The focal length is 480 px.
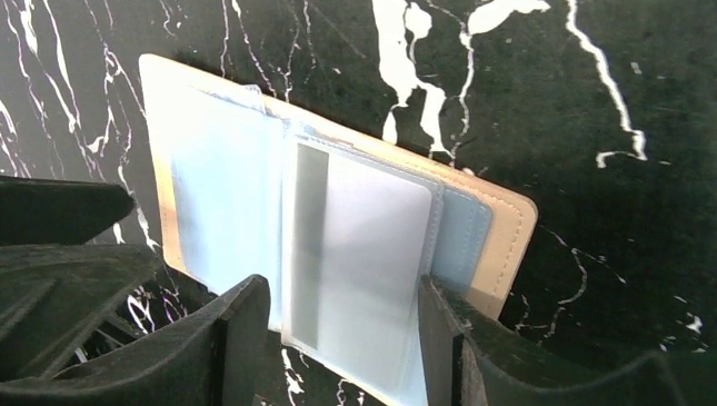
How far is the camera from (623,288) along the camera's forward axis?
0.395ft

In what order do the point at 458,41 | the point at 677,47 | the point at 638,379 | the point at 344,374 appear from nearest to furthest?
the point at 638,379, the point at 677,47, the point at 458,41, the point at 344,374

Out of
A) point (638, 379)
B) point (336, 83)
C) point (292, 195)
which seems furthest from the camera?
point (292, 195)

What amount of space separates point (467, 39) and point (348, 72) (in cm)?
3.9

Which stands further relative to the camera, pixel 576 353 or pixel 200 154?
pixel 200 154

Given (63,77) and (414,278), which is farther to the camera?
(63,77)

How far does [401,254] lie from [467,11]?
0.239ft

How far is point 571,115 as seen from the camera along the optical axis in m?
0.114

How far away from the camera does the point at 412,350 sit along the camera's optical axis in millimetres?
167

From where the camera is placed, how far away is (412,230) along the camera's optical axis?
0.148 metres

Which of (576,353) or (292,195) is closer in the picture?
(576,353)

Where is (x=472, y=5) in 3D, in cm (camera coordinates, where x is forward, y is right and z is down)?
(11.8, 2.8, -4.8)

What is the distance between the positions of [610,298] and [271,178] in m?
0.117

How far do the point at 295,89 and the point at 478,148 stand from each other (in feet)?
0.215

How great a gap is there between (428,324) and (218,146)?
0.369ft

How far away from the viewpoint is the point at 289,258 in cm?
18.7

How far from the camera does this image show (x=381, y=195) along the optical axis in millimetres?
150

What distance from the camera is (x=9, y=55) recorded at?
0.276 m

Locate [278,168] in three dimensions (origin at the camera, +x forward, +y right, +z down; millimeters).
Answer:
(174, -28, -12)

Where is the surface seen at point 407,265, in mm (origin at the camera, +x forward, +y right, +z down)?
(154, 16, 20)

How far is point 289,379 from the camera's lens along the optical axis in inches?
9.11

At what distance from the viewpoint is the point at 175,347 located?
0.277 ft

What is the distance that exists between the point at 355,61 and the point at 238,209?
0.271ft
